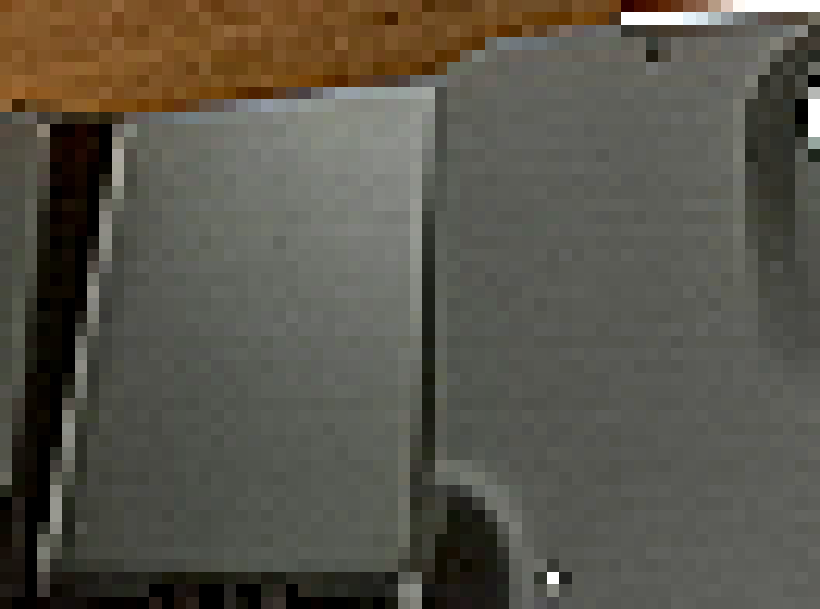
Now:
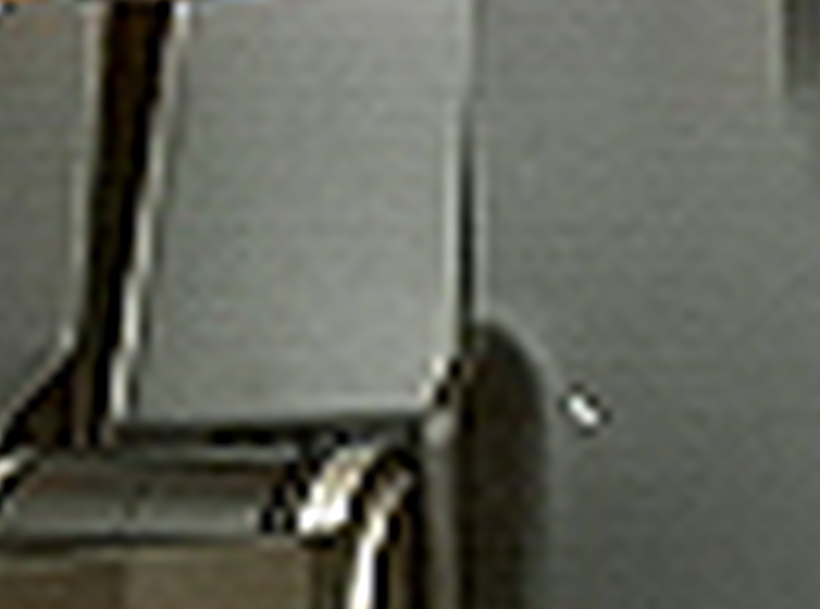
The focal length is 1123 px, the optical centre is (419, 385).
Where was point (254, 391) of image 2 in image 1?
[206, 541]
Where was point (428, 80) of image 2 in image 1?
[386, 222]
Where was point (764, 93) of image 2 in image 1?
[731, 259]
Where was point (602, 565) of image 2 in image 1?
out of view
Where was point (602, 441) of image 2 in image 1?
out of view
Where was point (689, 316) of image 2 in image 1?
[660, 483]
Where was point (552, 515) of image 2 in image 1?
out of view
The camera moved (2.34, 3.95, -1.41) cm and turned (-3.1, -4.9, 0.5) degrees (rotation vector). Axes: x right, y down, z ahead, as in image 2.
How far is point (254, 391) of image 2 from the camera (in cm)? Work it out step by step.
In image 1: (206, 541)
Lens distortion: small
Without the rotation = (206, 541) rotated by (3.1, 4.9, -0.5) degrees = (306, 479)
Shift in y = 479 - 391 = 88 px
Pixels from centre = 479 - 385 = 94 px
Depth = (focal length * move down - pixels from centre * move ahead) / shift = (1123 * 3.95 - 94 * (-1.41)) / 88 = (4435.85 - (-132.54)) / 88 = 4568.39 / 88 = 51.9 cm
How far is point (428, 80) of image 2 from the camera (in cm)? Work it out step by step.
In image 1: (386, 222)
Lens distortion: small
Without the rotation = (386, 222) rotated by (3.1, 4.9, -0.5) degrees = (481, 159)
Shift in y = 159 - 80 = 79 px
Pixels from centre = 159 - 385 = -226 px
Depth = (focal length * move down - pixels from centre * move ahead) / shift = (1123 * 3.95 - (-226) * (-1.41)) / 79 = (4435.85 - 318.66) / 79 = 4117.19 / 79 = 52.1 cm
